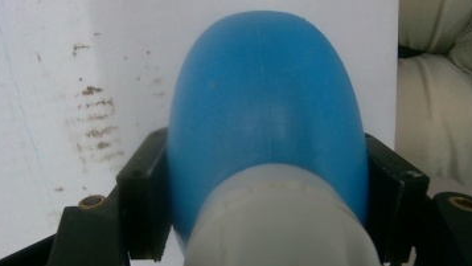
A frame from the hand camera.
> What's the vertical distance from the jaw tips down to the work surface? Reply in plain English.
The tips are 11.7 cm up.
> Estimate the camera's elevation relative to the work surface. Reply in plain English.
The camera is at 22.6 cm.
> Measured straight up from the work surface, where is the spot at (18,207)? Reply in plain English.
Its height is 0.0 cm.
